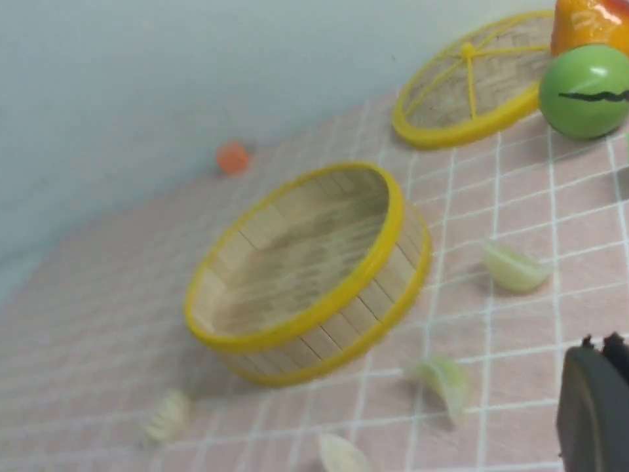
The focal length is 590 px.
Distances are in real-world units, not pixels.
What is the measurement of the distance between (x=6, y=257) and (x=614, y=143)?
1.175m

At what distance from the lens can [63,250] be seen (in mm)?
1123

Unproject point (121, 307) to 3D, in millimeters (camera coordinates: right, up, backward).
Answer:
(-252, -94, -805)

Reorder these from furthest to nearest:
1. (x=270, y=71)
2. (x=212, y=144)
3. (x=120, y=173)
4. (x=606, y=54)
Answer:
1. (x=120, y=173)
2. (x=212, y=144)
3. (x=270, y=71)
4. (x=606, y=54)

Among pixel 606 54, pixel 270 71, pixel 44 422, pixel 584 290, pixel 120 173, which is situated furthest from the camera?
pixel 120 173

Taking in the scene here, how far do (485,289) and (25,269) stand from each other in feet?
3.241

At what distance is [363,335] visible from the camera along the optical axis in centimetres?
46.3

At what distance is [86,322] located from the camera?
83.7 centimetres

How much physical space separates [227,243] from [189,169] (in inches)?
16.40

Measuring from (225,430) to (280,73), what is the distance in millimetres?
509

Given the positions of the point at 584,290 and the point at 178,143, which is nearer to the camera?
the point at 584,290

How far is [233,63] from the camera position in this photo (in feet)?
2.762

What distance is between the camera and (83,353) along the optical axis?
775 mm

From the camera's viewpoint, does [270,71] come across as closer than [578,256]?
No

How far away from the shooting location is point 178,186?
1.016 metres

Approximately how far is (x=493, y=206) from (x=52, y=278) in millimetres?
807

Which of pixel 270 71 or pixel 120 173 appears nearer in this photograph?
pixel 270 71

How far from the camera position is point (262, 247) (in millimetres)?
628

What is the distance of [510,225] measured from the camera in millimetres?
481

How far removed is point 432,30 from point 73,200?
711 mm

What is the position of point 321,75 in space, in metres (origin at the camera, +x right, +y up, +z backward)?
(0.010, 0.220, -0.823)

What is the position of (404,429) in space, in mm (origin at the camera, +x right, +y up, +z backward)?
(62, -133, -403)

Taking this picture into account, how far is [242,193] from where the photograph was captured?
0.839 m
